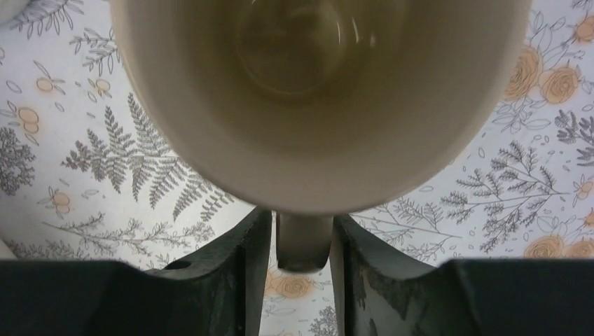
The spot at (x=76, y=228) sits 8.8 inches from the camera.
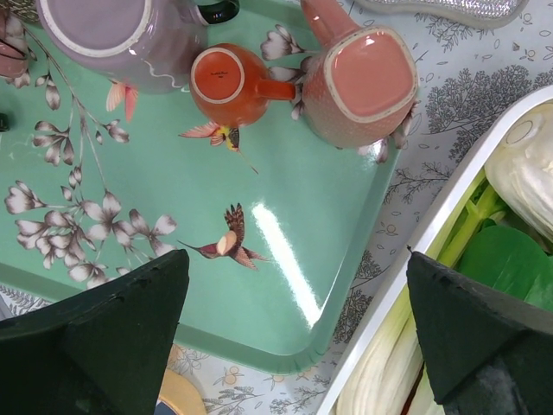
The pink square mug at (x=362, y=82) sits 8.2 inches from the camera.
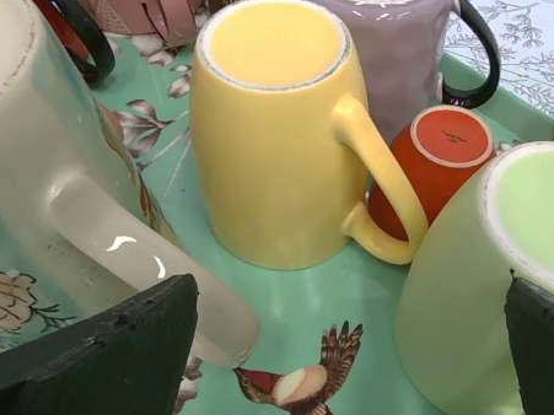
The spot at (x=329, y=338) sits 9.3 inches from the camera.
